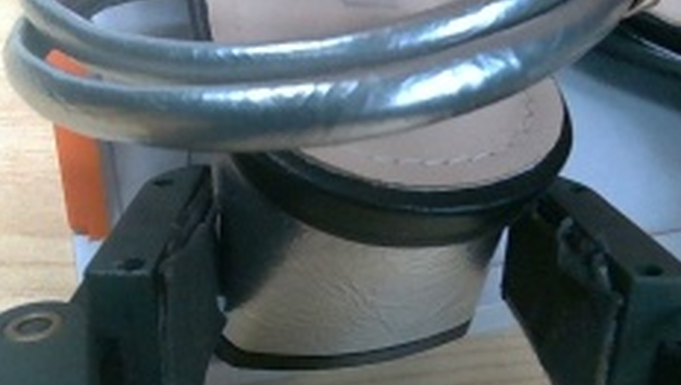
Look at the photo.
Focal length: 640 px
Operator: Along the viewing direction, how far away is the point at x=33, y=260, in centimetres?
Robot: 12.6 centimetres
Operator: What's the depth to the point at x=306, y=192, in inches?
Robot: 3.1 inches
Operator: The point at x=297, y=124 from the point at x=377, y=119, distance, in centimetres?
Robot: 0.9 centimetres
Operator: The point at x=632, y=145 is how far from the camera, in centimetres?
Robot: 17.3 centimetres
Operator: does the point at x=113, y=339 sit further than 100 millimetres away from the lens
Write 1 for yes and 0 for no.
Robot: 0
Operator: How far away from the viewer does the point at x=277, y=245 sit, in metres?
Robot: 0.086 metres
